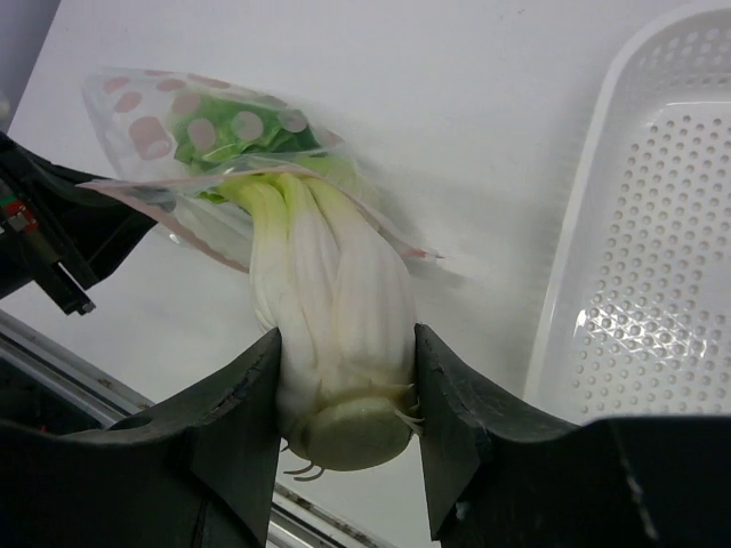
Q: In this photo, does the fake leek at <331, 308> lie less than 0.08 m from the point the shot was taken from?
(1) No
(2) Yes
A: 1
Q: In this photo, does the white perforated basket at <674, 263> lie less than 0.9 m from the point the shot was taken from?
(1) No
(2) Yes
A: 2
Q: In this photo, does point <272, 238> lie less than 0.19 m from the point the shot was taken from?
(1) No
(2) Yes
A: 2
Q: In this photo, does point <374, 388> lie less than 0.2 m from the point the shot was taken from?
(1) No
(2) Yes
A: 2
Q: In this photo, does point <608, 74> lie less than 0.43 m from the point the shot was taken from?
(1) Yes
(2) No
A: 1
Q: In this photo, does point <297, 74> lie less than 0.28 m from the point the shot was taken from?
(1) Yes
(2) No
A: 2
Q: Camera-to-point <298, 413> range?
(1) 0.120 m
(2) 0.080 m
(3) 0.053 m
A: 1
